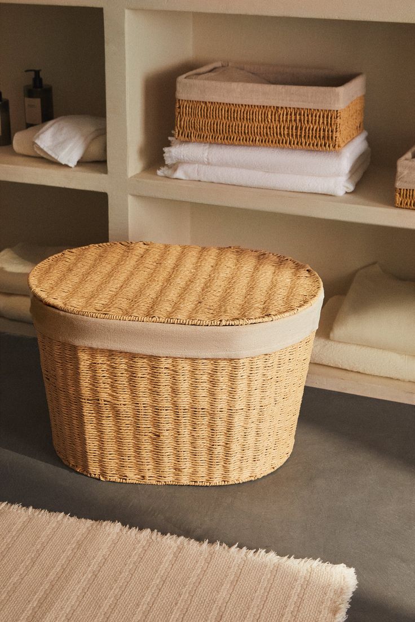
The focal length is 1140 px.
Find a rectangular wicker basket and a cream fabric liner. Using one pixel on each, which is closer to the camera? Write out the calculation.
Rectangular wicker basket: pixel (270, 106), depth ≈ 230.7 cm
Cream fabric liner: pixel (175, 334), depth ≈ 204.5 cm
Comparison: 204.5 < 230.7
Closer to the camera: cream fabric liner
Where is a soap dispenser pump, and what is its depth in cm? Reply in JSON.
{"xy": [38, 101], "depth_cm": 270.1}
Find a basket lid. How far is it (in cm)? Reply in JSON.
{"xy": [175, 284], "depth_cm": 219.1}
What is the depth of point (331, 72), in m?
2.456
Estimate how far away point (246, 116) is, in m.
2.327
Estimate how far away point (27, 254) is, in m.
2.844
